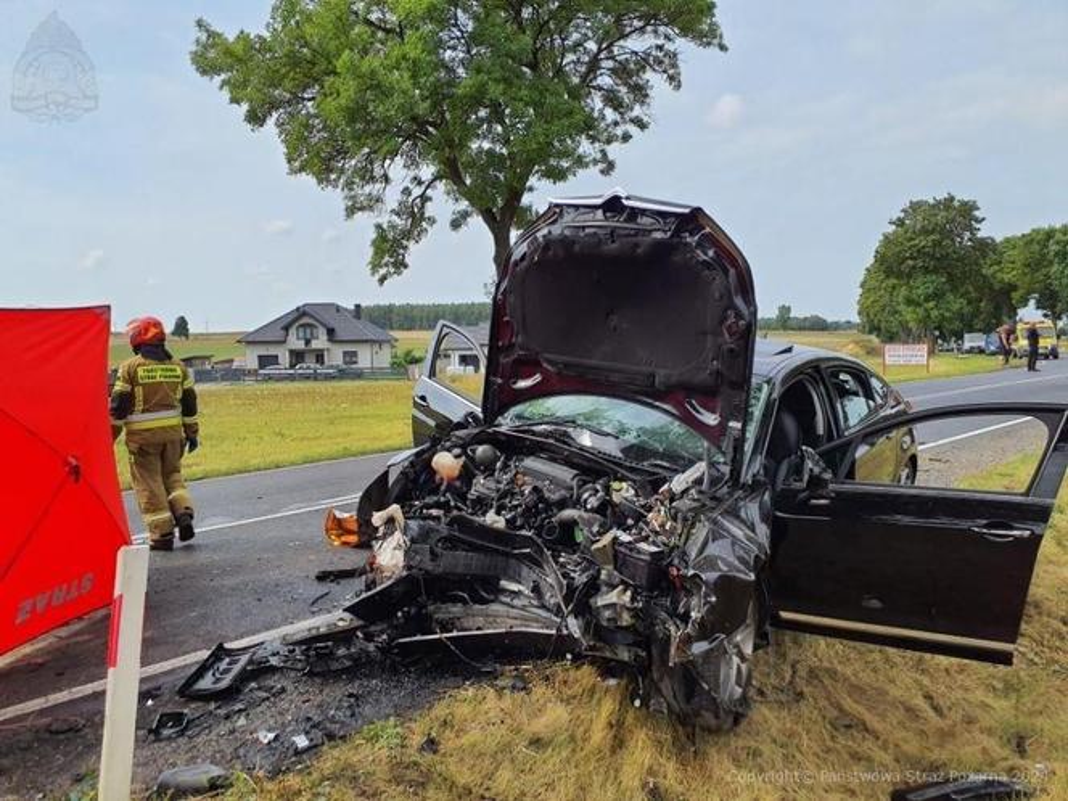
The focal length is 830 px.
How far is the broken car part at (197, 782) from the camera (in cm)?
293.8
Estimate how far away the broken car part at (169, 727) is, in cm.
340.6
